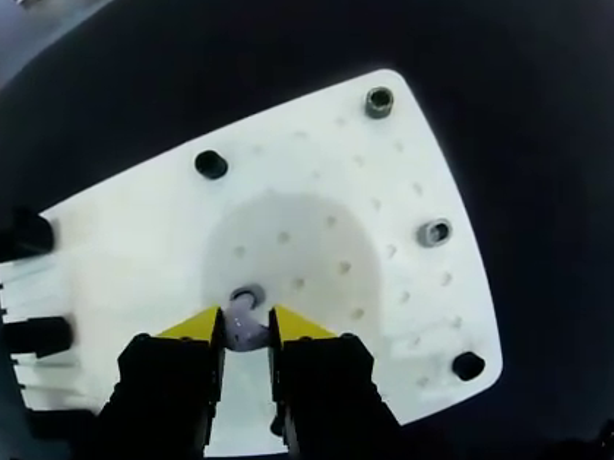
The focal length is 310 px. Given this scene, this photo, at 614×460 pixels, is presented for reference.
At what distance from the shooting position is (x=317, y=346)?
3.45 inches

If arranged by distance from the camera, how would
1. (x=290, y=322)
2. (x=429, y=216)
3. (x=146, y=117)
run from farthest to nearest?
(x=146, y=117) → (x=429, y=216) → (x=290, y=322)

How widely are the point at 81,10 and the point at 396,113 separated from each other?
78.90 inches

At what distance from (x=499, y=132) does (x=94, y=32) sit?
29.2 centimetres

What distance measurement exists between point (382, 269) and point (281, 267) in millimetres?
41

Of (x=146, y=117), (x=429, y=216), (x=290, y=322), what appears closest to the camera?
(x=290, y=322)

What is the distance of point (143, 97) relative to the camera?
0.495 ft

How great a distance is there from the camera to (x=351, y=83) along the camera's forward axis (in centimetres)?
13.6

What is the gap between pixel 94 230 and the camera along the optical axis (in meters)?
0.139

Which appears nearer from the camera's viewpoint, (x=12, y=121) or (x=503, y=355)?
(x=503, y=355)

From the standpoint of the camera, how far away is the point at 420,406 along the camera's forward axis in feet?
0.377

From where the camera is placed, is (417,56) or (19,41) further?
(19,41)

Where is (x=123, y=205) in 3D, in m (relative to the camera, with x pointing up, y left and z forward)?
(0.011, 0.094, 0.139)

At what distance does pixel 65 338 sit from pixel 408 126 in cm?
21.3

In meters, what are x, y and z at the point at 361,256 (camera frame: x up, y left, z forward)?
(-0.011, -0.022, 0.124)

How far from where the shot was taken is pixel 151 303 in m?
0.132

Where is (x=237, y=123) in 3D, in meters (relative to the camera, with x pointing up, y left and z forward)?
(0.051, 0.032, 0.138)

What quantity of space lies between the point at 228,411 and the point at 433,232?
0.119 m

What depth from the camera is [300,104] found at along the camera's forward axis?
0.136 metres

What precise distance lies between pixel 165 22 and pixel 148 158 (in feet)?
0.340

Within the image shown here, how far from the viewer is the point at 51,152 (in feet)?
0.509

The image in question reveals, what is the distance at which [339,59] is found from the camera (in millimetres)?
141

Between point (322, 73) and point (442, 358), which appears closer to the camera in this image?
point (442, 358)
